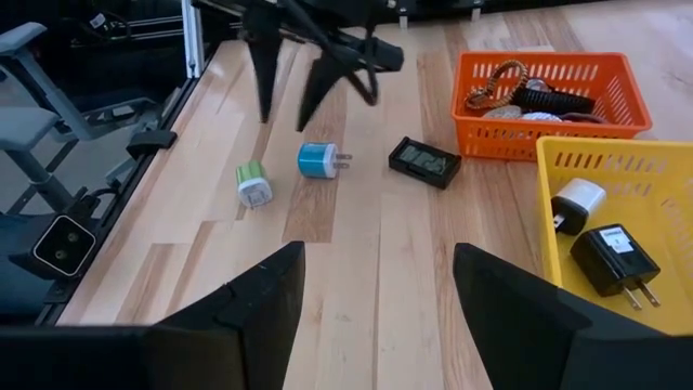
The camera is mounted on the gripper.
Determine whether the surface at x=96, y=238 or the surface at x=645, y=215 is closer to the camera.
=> Of the surface at x=96, y=238 and the surface at x=645, y=215, the one in front from the camera's view is the surface at x=645, y=215.
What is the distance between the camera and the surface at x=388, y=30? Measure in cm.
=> The surface at x=388, y=30 sits 54.1 cm from the camera.
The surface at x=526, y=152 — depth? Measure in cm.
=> Along the camera's viewing axis, the surface at x=526, y=152 is 32.3 cm out.
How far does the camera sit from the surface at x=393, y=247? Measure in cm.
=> Looking through the camera, the surface at x=393, y=247 is about 30.0 cm away.
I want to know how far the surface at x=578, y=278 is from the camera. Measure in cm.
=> The range from the camera to the surface at x=578, y=278 is 25.7 cm.
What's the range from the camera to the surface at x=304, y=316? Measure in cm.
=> The surface at x=304, y=316 is at a depth of 27.1 cm.
